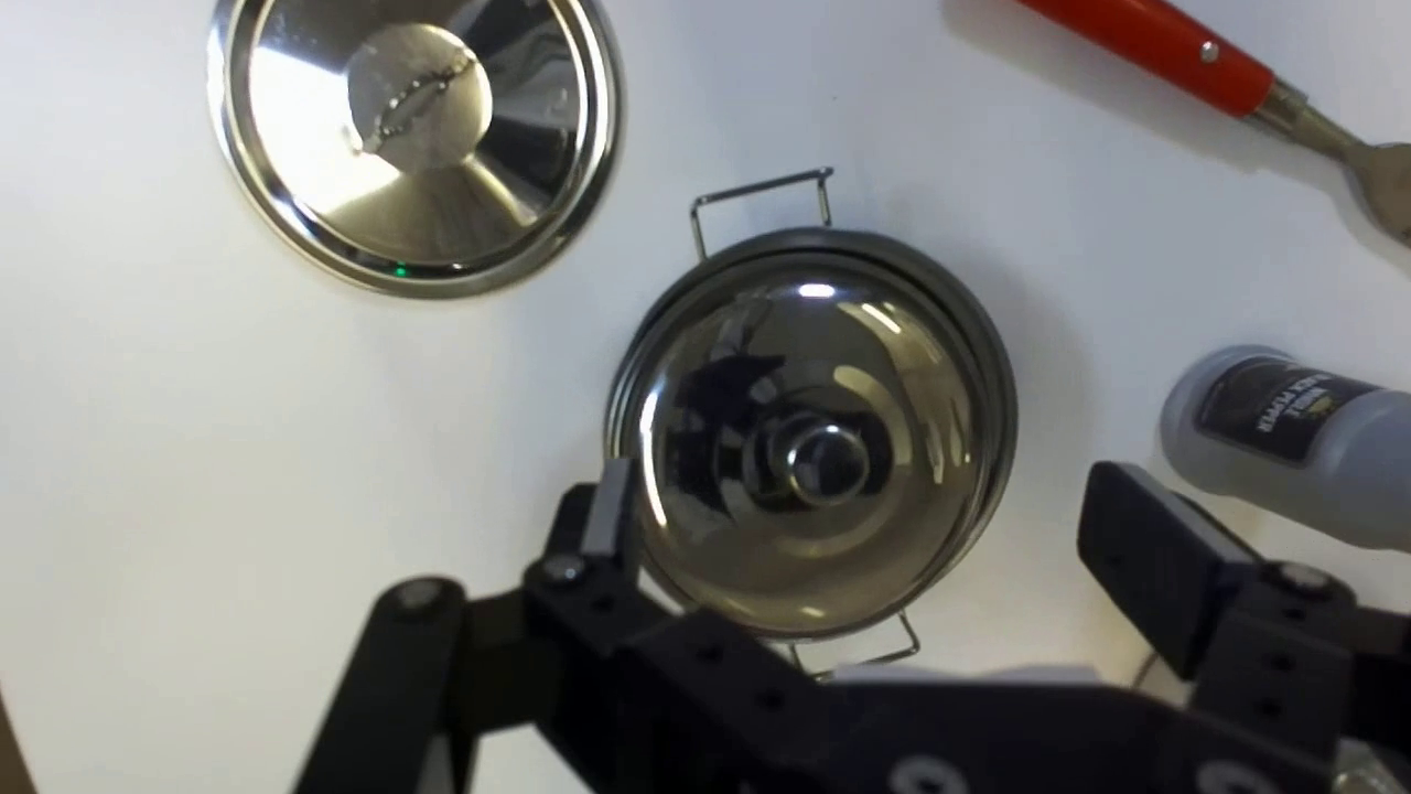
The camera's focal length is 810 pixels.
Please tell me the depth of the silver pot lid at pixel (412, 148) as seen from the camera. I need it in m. Approximately 0.21 m.
